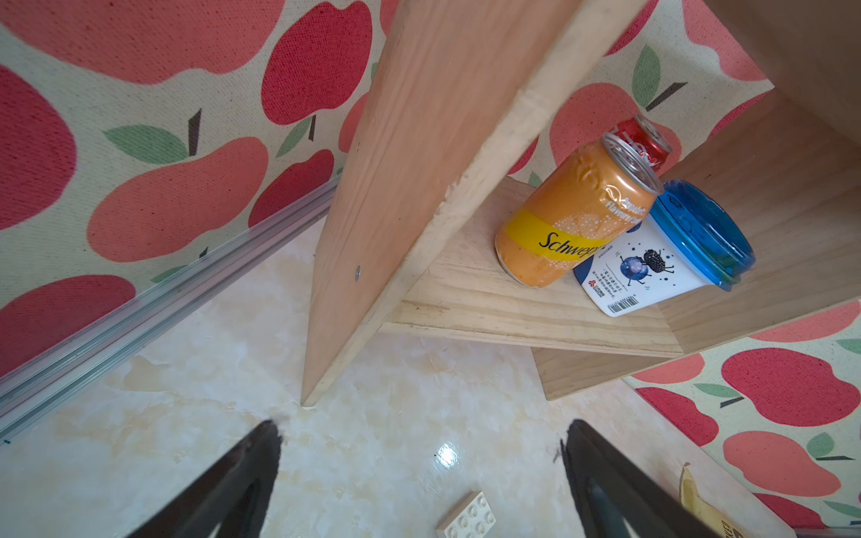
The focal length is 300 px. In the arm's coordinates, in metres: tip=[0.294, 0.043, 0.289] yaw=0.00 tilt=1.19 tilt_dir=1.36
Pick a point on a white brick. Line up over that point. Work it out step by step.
White brick: at (468, 514)
Spot straight below the gripper: (289, 490)
Gap right in the image ≈ 0.192 m
Gap up in the image ≈ -0.017 m
Image right, in the arm's axes = (cos(yaw), sin(yaw)) = (cos(0.00), sin(0.00)) = (1.000, 0.000)
Image up, in the arm's axes = (-sin(yaw), cos(yaw)) = (0.000, 1.000)
Move = gap right × image right + gap up × image up = 0.192 × (1.000, 0.000) + (-0.017) × (0.000, 1.000) = (0.192, -0.017) m
New position = tip + move = (0.294, 0.043) + (0.192, -0.017) = (0.486, 0.026) m
Length of the move = √(0.192² + (-0.017)²) = 0.193 m
Lined up already (within 0.02 m)? 0.193 ≥ 0.02, so no
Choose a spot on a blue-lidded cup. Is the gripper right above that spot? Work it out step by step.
Blue-lidded cup: at (661, 261)
Spot straight below the gripper: (289, 490)
Gap right in the image ≈ 0.221 m
Gap up in the image ≈ 0.140 m
Image right, in the arm's axes = (cos(yaw), sin(yaw)) = (cos(0.00), sin(0.00)) = (1.000, 0.000)
Image up, in the arm's axes = (-sin(yaw), cos(yaw)) = (0.000, 1.000)
Move = gap right × image right + gap up × image up = 0.221 × (1.000, 0.000) + 0.140 × (0.000, 1.000) = (0.221, 0.140) m
New position = tip + move = (0.294, 0.043) + (0.221, 0.140) = (0.515, 0.183) m
Length of the move = √(0.221² + 0.140²) = 0.262 m
Lined up (within 0.02 m)? 0.262 ≥ 0.02, so no
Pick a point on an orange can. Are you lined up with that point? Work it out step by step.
Orange can: at (574, 219)
Spot straight below the gripper: (289, 490)
Gap right in the image ≈ 0.112 m
Gap up in the image ≈ 0.134 m
Image right, in the arm's axes = (cos(yaw), sin(yaw)) = (cos(0.00), sin(0.00)) = (1.000, 0.000)
Image up, in the arm's axes = (-sin(yaw), cos(yaw)) = (0.000, 1.000)
Move = gap right × image right + gap up × image up = 0.112 × (1.000, 0.000) + 0.134 × (0.000, 1.000) = (0.112, 0.134) m
New position = tip + move = (0.294, 0.043) + (0.112, 0.134) = (0.406, 0.177) m
Length of the move = √(0.112² + 0.134²) = 0.175 m
Lined up (within 0.02 m)? 0.175 ≥ 0.02, so no
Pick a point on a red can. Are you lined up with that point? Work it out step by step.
Red can: at (645, 139)
Spot straight below the gripper: (289, 490)
Gap right in the image ≈ 0.231 m
Gap up in the image ≈ 0.267 m
Image right, in the arm's axes = (cos(yaw), sin(yaw)) = (cos(0.00), sin(0.00)) = (1.000, 0.000)
Image up, in the arm's axes = (-sin(yaw), cos(yaw)) = (0.000, 1.000)
Move = gap right × image right + gap up × image up = 0.231 × (1.000, 0.000) + 0.267 × (0.000, 1.000) = (0.231, 0.267) m
New position = tip + move = (0.294, 0.043) + (0.231, 0.267) = (0.525, 0.310) m
Length of the move = √(0.231² + 0.267²) = 0.353 m
Lined up (within 0.02 m)? 0.353 ≥ 0.02, so no
